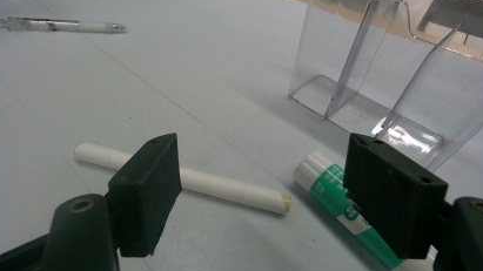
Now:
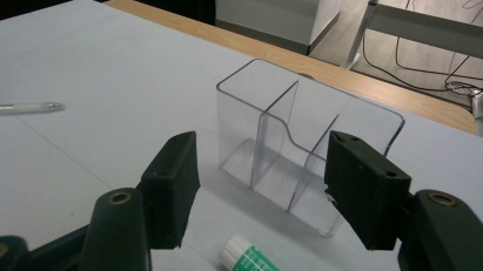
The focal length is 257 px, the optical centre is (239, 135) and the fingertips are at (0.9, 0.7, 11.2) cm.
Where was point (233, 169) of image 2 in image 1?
[304, 99]
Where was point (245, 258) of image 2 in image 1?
[328, 174]
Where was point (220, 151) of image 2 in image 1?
[291, 83]
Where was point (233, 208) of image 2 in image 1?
[304, 135]
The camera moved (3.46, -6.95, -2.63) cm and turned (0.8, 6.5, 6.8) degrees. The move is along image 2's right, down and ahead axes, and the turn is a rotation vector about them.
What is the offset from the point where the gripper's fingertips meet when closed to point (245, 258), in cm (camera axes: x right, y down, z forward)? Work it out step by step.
Match in image 1: (328, 174)
Lens distortion: small
Corrected for the turn = (328, 174) rotated by (-0.8, -6.5, -6.8) degrees = (301, 168)
Parallax in y = 168 − 258 = -90 px
Pixels from centre = 168 − 135 = 33 px
Depth = (focal length × move down − pixels from centre × move ahead) / parallax = (257 × (-6.95) − 33 × (-2.63)) / (-90) = (-1786.15 − (-86.79)) / (-90) = -1699.36 / (-90) = 18.9 cm
Right of the camera ≈ 0.4 cm
Down from the camera ≈ 9.2 cm
Offset = (right, down, depth) − fingertips = (0.4, 9.2, 18.9) − (0.9, 0.7, 11.2) = (-0.5, 8.5, 7.7) cm
Between the fingers? no
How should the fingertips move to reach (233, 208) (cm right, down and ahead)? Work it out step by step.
Match in image 1: (304, 135)
Lens distortion: small
Corrected for the turn = (304, 135) rotated by (-0.8, -6.5, -6.8) degrees = (274, 133)
Parallax in y = 133 − 208 = -75 px
Pixels from centre = 133 − 135 = -2 px
Depth = (focal length × move down − pixels from centre × move ahead) / parallax = (257 × (-6.95) − (-2) × (-2.63)) / (-75) = (-1786.15 − 5.26) / (-75) = -1791.41 / (-75) = 23.9 cm
Right of the camera = (x − centre x) × depth / focal length = (233 − 239) × 23.9 / 257 = -0.6 cm
Down from the camera = (y − centre y) × depth / focal length = (208 − 135) × 23.9 / 257 = 6.8 cm
Offset = (right, down, depth) − fingertips = (-0.6, 6.8, 23.9) − (0.9, 0.7, 11.2) = (-1.5, 6.1, 12.7) cm
Between the fingers? no
